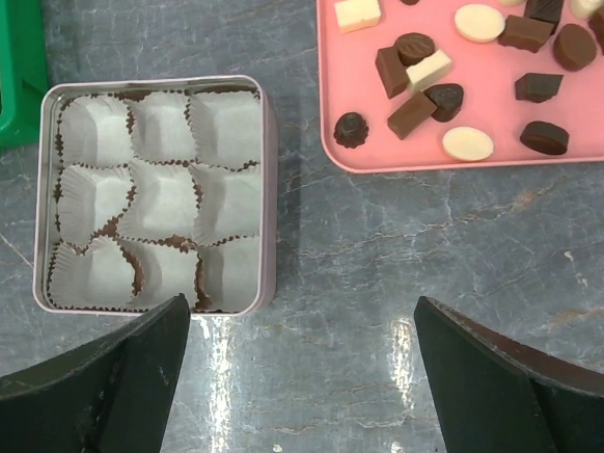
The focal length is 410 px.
If something struck the green plastic tray at (x=9, y=25) on its left as seen in the photo, would the green plastic tray at (x=9, y=25) move toward the edge or the middle of the frame? -> the middle
Were the green plastic tray at (x=9, y=25) exchanged with an item placed at the very middle of the picture, in which direction, left or right, would the item be carried? -> left
Is the pink tray at (x=591, y=106) closer to the right or left edge of the photo? -> right
Should a rope on the pink tray at (x=591, y=106) be pulled leftwards to centre it in the frame? -> yes
